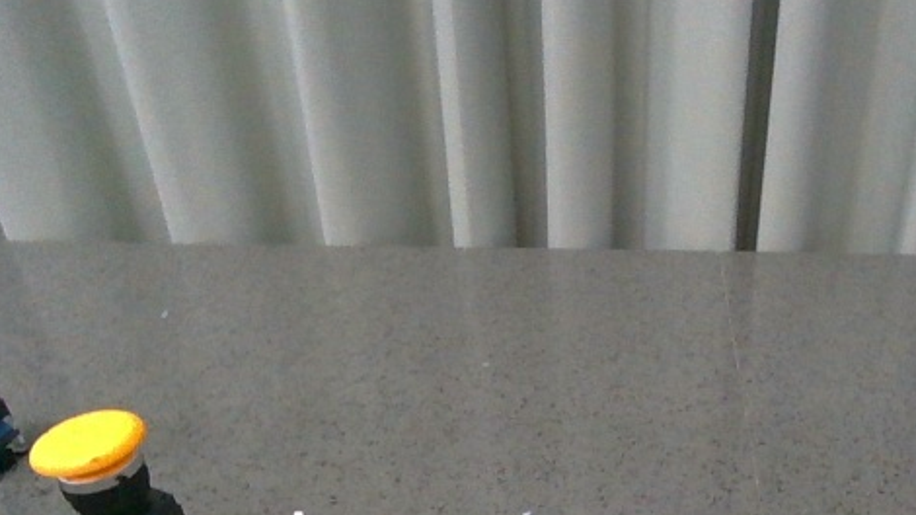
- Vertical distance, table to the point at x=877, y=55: 14.8 cm
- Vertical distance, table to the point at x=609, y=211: 2.1 cm
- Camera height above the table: 24.3 cm
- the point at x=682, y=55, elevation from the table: 15.0 cm
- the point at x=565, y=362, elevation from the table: 0.0 cm
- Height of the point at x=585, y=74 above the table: 13.6 cm
